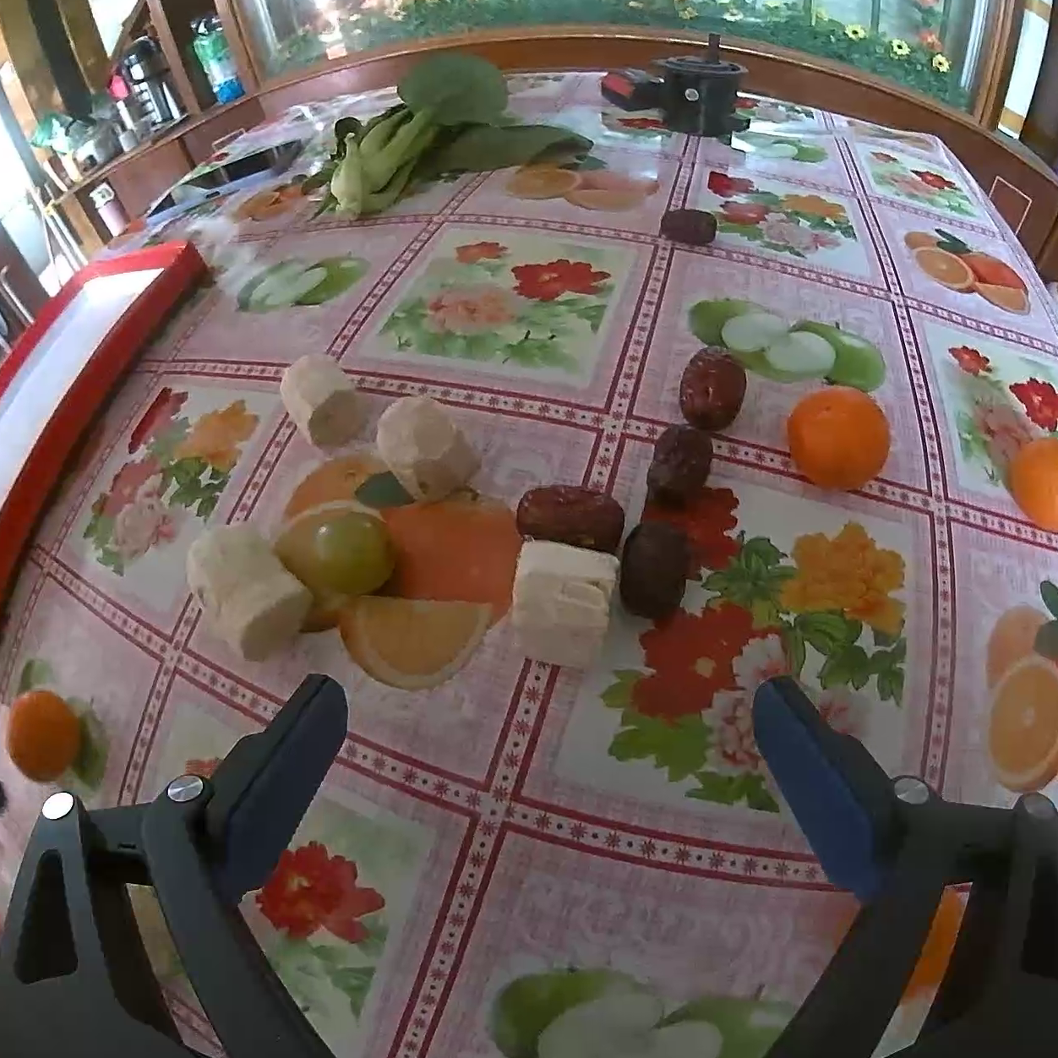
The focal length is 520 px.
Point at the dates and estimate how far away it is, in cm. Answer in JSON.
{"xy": [654, 567], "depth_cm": 13.2}
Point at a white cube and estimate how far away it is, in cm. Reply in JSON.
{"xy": [564, 601], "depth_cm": 11.4}
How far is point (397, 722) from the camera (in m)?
0.131
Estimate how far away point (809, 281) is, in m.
0.202
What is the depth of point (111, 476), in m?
0.184
